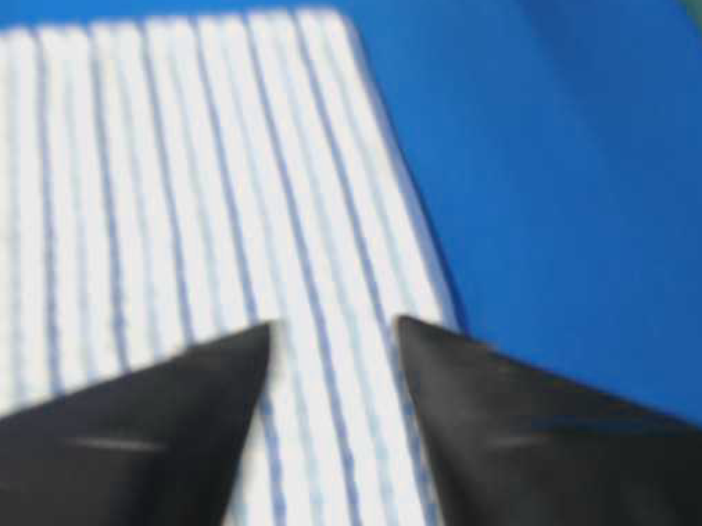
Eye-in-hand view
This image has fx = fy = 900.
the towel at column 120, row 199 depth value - 393 mm
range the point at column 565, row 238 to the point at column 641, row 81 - 120 mm
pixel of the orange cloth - no orange cloth in this image
